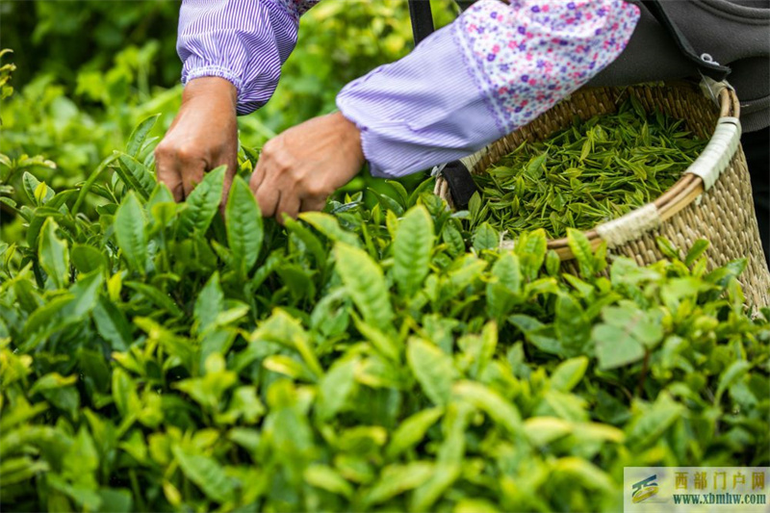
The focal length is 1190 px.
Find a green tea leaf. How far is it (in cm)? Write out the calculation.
Pixel: (243, 225)
Edge pixels: (238, 176), (247, 271)
Size in the image = sqrt((247 - 238)^2 + (271 - 176)^2) = 95 px
True size: about 8.3 cm
Distance = focal length * true size / size in the image = 1190 * 8.3 / 95 = 104.0 cm
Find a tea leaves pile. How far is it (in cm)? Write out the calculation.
Pixel: (585, 173)
Edge pixels: (472, 212), (706, 141)
Size in the image = sqrt((706 - 472)^2 + (212 - 141)^2) = 245 px
True size: about 25.7 cm
Distance = focal length * true size / size in the image = 1190 * 25.7 / 245 = 124.8 cm
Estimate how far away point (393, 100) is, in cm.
109.3
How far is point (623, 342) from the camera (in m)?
0.929
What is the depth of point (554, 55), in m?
1.071
